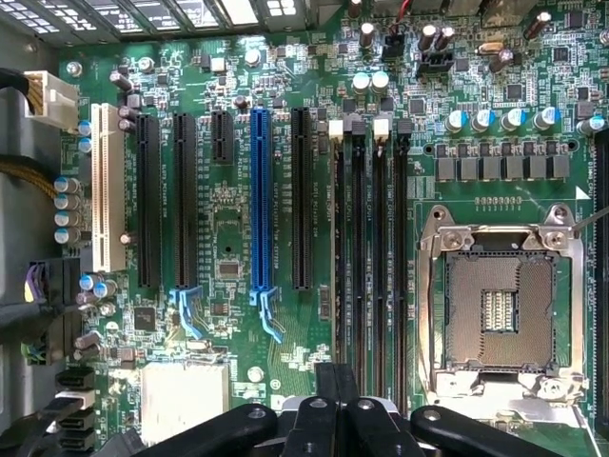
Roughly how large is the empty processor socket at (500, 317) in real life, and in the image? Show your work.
True size ~ 5.7 cm
Endpoints: (500, 251), (500, 368)
Size in pixels = 368 - 251 = 117 px
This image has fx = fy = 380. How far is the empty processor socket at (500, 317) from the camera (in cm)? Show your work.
Distance = focal length * true size / size in pixels = 380 * 5.7 / 117 = 18.5 cm
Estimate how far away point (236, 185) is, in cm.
19.7
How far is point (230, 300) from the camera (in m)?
0.198
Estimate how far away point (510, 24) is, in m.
0.179
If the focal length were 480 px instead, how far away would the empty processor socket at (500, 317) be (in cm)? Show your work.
Distance = focal length * true size / size in pixels = 480 * 5.7 / 117 = 23.4 cm
